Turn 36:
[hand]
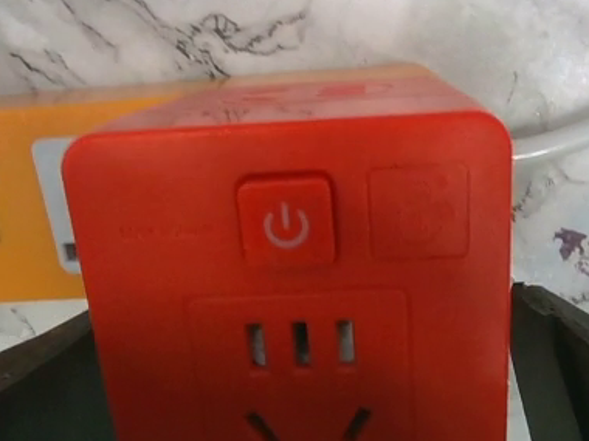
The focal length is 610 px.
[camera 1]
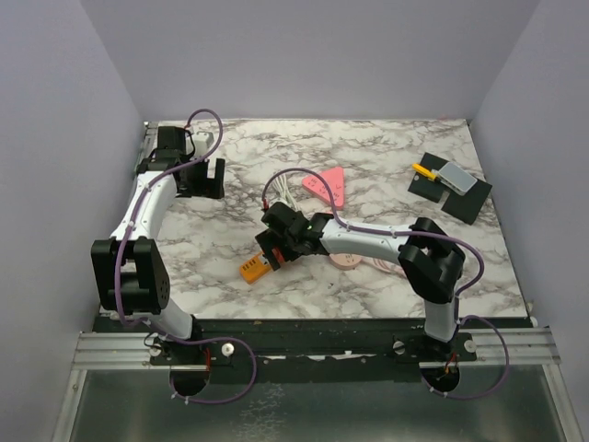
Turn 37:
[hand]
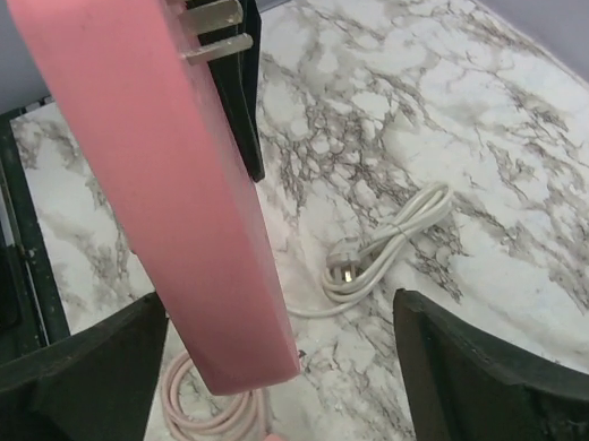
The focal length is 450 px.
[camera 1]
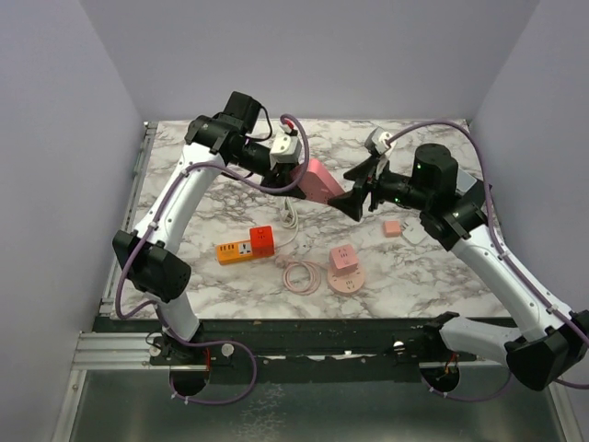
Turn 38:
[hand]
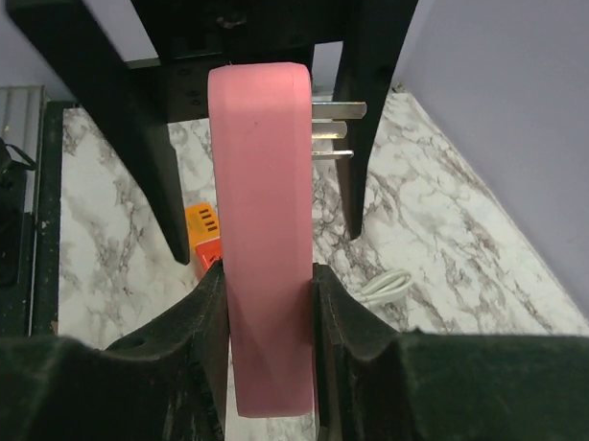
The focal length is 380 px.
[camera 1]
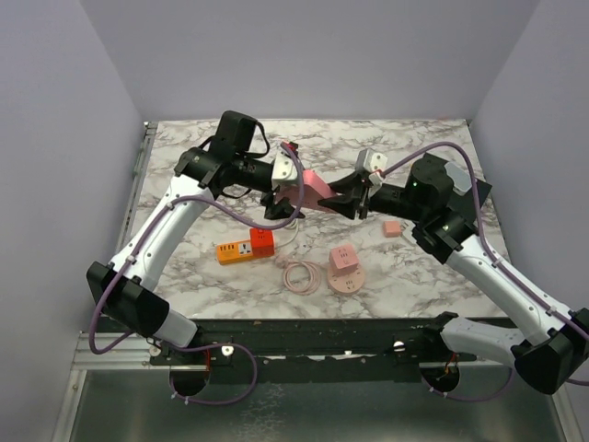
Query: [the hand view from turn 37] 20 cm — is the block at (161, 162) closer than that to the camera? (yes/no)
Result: Yes
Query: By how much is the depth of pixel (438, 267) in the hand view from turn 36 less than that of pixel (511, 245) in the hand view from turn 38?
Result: 55.1 cm
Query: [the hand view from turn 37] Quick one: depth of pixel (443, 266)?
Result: 47.6 cm
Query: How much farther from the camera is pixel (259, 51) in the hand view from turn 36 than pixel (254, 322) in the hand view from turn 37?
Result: 3.2 cm
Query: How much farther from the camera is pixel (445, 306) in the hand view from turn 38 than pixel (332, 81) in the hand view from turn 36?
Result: 39.9 cm
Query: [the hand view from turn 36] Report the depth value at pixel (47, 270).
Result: 15.8 cm
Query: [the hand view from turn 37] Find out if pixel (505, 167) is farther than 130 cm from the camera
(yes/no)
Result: No
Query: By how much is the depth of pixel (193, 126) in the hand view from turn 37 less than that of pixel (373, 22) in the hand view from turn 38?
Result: 2.7 cm
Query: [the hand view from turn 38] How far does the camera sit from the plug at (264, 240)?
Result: 12.2 cm
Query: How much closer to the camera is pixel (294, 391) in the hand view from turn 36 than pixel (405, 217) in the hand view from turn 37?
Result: 39.4 cm
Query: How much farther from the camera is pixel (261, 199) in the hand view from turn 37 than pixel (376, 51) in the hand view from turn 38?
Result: 40.2 cm
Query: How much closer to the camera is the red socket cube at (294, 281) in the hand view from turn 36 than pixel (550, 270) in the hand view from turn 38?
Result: 52.9 cm
